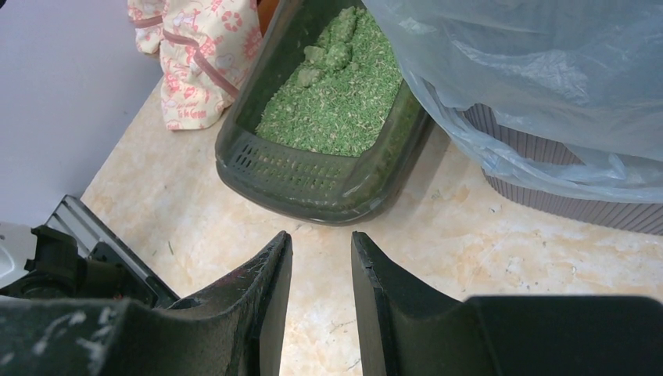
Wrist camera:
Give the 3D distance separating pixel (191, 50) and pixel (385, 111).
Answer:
13.6 inches
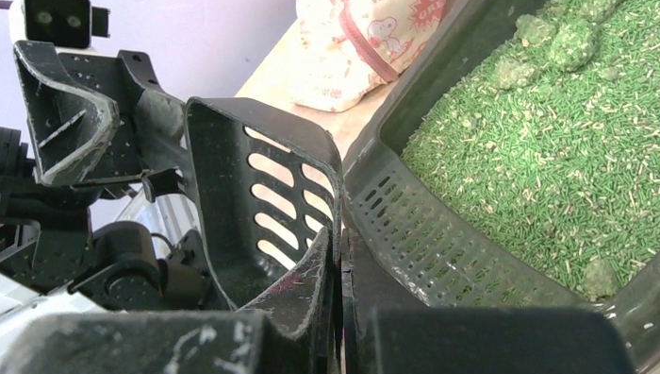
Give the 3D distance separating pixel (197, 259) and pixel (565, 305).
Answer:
17.8 inches
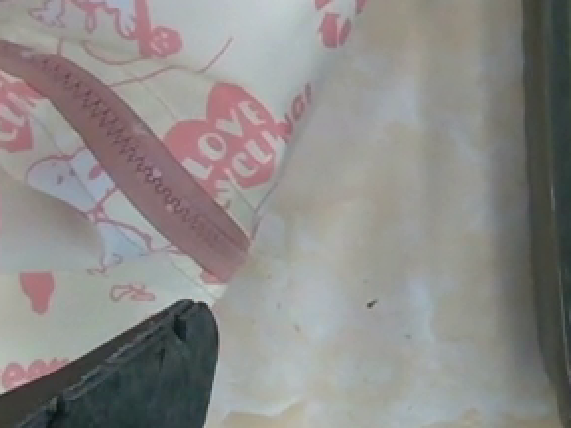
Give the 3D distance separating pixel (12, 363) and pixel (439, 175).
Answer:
6.7 inches
